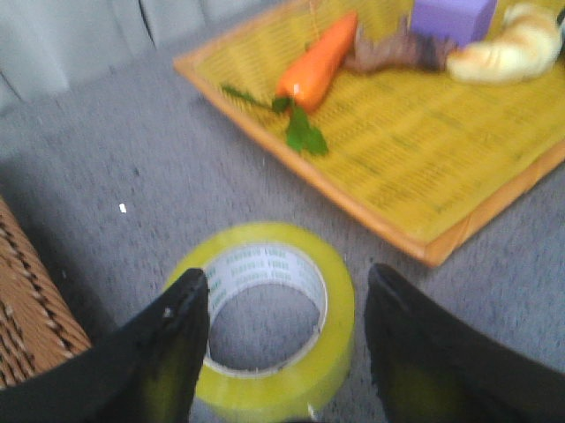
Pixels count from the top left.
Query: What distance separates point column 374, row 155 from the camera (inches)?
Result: 14.3 in
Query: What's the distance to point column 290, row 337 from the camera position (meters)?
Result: 0.281 m
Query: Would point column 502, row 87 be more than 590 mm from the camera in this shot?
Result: no
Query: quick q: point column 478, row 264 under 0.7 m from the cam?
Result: yes
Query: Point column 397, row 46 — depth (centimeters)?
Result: 41.7 cm
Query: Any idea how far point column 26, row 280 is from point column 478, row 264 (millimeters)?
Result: 284 mm
